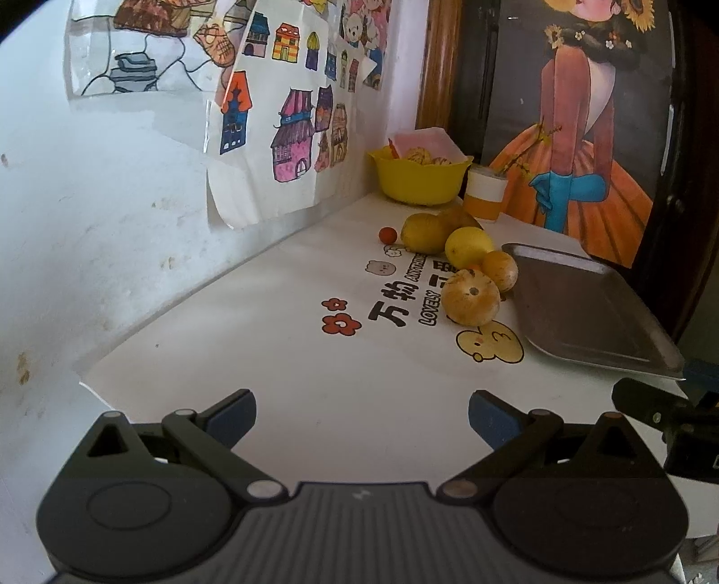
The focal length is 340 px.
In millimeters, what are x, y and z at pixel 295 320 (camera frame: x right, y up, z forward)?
(-53, -6, 261)

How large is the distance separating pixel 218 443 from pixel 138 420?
12.1 centimetres

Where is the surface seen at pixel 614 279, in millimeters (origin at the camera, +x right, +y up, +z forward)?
(396, 52, 409)

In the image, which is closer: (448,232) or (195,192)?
(195,192)

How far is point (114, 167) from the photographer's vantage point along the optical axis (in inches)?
6.25

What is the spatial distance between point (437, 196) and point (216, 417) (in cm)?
60.7

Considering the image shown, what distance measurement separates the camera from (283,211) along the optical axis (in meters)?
0.37

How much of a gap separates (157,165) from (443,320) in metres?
0.27

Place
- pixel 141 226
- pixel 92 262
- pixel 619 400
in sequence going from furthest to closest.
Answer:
pixel 141 226, pixel 92 262, pixel 619 400

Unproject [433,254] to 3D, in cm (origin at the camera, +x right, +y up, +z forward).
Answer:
(9.3, 7.4, 42.2)

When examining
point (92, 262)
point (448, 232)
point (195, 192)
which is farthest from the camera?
point (448, 232)

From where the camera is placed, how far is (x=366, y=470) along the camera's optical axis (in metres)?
0.16

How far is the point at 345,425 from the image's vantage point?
7.03 inches

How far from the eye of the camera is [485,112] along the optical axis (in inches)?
31.07

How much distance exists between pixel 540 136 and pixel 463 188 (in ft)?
1.17

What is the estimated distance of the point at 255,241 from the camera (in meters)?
0.35

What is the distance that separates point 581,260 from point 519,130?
563 mm

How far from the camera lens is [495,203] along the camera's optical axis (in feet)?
1.96

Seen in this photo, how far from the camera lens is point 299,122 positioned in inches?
13.26

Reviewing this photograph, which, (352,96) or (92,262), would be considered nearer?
(92,262)

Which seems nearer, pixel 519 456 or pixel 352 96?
pixel 519 456

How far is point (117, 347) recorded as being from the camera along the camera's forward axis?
0.625 feet

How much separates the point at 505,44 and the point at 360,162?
0.64 meters
